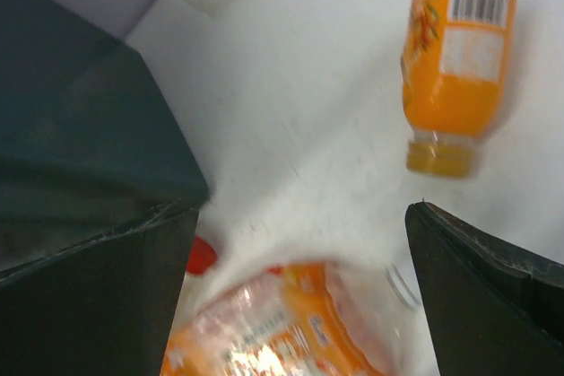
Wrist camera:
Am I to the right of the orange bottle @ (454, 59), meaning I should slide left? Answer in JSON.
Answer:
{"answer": false}
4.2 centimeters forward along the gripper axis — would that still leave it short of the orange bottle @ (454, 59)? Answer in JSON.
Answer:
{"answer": true}
